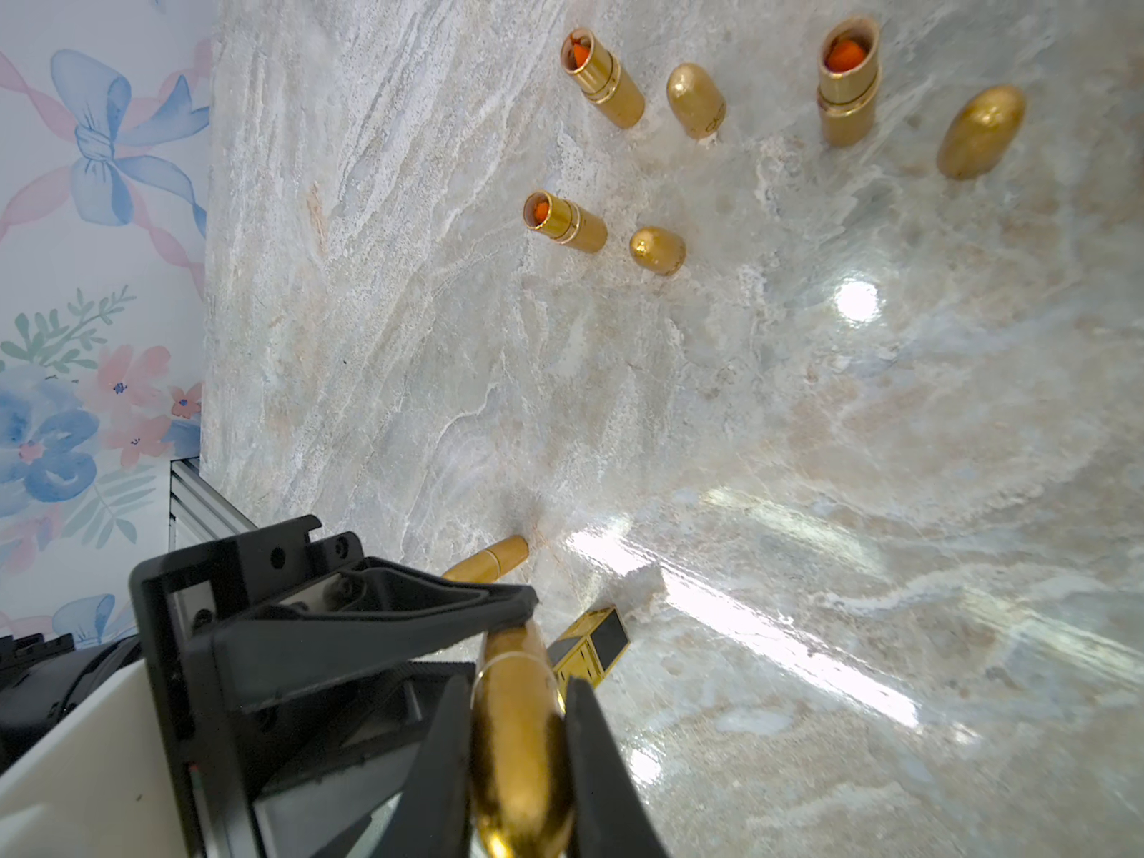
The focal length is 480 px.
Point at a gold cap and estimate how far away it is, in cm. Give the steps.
Pixel: (987, 123)
Edges: (956, 116), (1007, 147)
Apparent size = sqrt((1007 - 956)^2 + (147 - 116)^2) = 60 px
Real size: about 2.1 cm
Distance = focal length * real size / apparent size = 480 * 2.1 / 60 = 16.8 cm
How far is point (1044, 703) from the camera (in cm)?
18.6
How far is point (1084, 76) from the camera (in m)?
0.165
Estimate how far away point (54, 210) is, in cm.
47.3
